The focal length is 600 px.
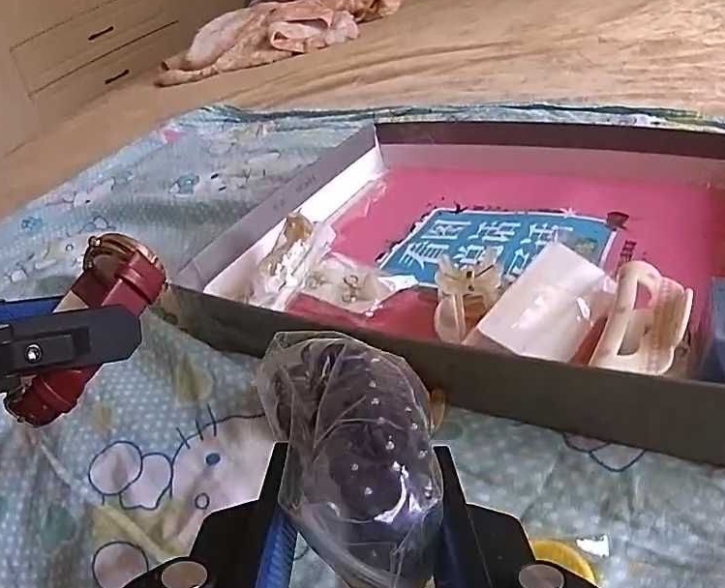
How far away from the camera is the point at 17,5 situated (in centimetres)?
179.6

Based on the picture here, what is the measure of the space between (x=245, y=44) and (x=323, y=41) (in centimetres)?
17.8

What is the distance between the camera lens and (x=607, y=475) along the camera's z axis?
0.650ft

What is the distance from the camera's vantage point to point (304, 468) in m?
0.102

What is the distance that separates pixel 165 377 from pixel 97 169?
48.4 centimetres

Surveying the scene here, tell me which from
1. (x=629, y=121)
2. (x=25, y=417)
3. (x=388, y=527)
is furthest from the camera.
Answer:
(x=629, y=121)

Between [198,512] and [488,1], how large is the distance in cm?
116.0

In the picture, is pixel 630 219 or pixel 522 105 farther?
pixel 522 105

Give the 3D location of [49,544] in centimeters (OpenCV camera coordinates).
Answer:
(-15.3, 12.1, 24.2)

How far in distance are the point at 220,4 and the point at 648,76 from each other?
2527 mm

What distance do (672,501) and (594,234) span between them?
0.171m

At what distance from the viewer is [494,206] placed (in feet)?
1.222

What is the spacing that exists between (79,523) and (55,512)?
2.2 centimetres

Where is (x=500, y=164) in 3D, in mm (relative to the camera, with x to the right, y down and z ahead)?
(99, -93, 412)

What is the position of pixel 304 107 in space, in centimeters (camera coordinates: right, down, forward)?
(-6.9, -22.3, 68.6)

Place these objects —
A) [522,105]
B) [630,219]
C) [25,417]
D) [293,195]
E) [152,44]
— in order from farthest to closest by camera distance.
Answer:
[152,44] → [522,105] → [293,195] → [630,219] → [25,417]

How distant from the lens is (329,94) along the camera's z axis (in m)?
0.708

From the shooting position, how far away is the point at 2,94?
1.857m

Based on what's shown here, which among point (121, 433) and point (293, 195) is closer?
point (121, 433)

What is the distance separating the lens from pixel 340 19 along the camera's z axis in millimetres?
1095

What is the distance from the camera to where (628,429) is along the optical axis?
7.77 inches

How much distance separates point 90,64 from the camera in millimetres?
2123

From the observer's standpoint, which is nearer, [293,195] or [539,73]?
[293,195]
